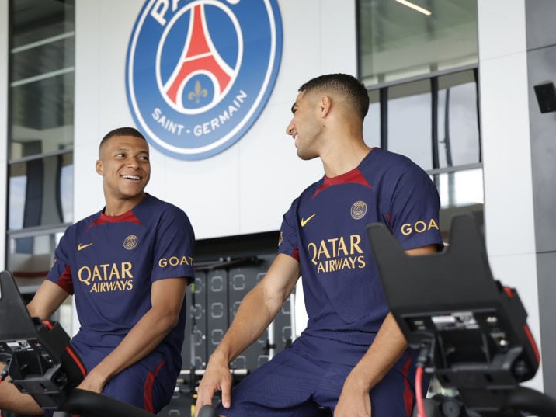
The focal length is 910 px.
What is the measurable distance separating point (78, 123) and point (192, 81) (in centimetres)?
150

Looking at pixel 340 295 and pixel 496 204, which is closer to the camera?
pixel 340 295

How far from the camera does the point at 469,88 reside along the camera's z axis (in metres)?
6.51

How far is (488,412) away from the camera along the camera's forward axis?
4.78 feet

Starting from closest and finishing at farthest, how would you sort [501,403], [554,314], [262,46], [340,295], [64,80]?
[501,403] < [340,295] < [554,314] < [262,46] < [64,80]

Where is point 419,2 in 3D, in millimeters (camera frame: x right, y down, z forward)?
(1059, -1540, 6896)

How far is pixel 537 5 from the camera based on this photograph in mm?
6208

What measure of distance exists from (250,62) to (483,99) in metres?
2.04

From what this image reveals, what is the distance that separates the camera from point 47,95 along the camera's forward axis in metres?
9.07

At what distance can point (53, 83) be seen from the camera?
9052 mm

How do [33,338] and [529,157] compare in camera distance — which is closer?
[33,338]

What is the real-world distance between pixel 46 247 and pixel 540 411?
7.90m

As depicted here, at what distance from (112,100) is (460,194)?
3544 millimetres

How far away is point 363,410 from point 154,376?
0.90 m

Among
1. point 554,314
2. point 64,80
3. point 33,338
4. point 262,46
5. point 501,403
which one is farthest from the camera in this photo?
point 64,80

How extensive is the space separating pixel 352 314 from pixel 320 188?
0.37 m

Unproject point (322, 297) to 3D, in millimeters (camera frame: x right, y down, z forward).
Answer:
(113, 226, 2315)

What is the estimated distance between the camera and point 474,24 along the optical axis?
21.4ft

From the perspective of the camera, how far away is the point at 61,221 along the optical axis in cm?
872

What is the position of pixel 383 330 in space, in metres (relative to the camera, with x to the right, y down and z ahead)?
(0.23, 0.27, 2.03)

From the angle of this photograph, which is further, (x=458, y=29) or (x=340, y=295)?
(x=458, y=29)

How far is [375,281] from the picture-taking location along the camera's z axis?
2.21 m

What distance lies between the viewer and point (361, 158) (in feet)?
7.84
